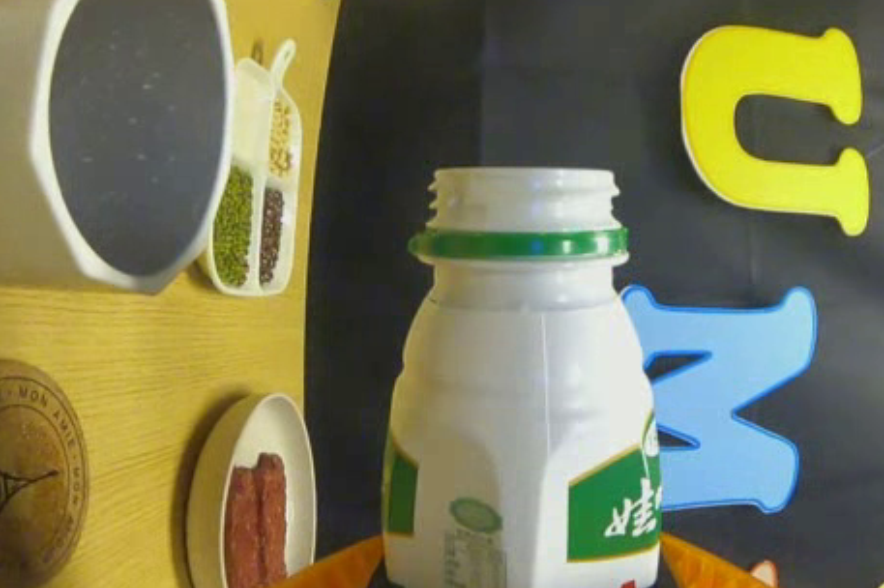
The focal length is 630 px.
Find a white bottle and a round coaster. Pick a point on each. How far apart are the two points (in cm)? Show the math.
White bottle: at (521, 484), depth ≈ 9.6 cm
Round coaster: at (4, 440), depth ≈ 13.6 cm
Difference across the image ≈ 15.7 cm
Depth difference = 13.6 - 9.6 = 4.0 cm
Straight-line distance = √(difference across the image² + depth difference²) = √(15.7² + 4.0²) = 16.2 cm
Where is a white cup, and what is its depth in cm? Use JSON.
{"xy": [4, 126], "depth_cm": 5.4}
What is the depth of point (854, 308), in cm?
77.5
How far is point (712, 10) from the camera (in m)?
0.77
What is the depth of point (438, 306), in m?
0.11
